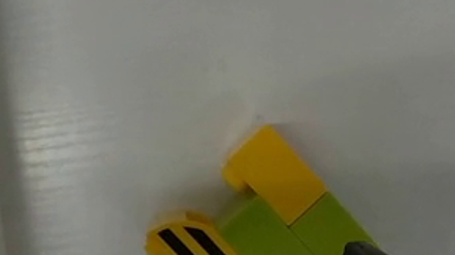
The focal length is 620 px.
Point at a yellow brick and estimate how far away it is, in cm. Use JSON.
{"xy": [263, 167], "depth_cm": 21.3}
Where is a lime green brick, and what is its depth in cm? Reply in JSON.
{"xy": [254, 230], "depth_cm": 21.4}
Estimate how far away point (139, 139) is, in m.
0.24
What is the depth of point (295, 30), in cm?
24.0
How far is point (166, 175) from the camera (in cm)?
24.2
